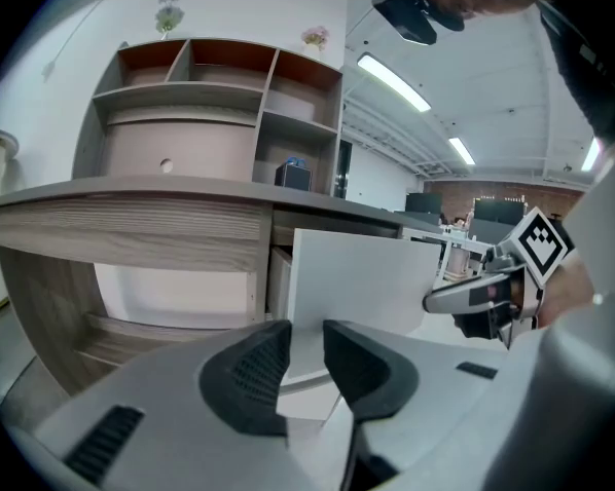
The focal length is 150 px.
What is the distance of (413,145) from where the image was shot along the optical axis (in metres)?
2.221

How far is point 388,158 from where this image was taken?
9.507ft

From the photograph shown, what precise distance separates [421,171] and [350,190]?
209.1 cm

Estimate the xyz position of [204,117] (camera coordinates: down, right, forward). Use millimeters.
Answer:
(-317, -252, 275)

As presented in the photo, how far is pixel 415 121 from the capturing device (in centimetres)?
168.4

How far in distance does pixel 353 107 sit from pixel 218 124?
87.28 inches

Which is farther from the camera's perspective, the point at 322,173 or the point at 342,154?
the point at 342,154

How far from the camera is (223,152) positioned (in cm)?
33.3

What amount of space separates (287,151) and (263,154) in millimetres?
67

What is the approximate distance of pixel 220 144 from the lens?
324 millimetres

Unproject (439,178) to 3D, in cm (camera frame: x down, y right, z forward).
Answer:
(-166.3, 323.9, 298.4)

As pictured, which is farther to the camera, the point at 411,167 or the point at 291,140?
the point at 411,167

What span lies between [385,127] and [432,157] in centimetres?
144.5

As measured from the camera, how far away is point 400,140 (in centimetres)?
215.9

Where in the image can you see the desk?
[129,216]

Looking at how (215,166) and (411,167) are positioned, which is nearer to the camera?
(215,166)

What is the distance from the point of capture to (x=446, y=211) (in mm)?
2912

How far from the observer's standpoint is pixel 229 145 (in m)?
0.333

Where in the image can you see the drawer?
[366, 282]
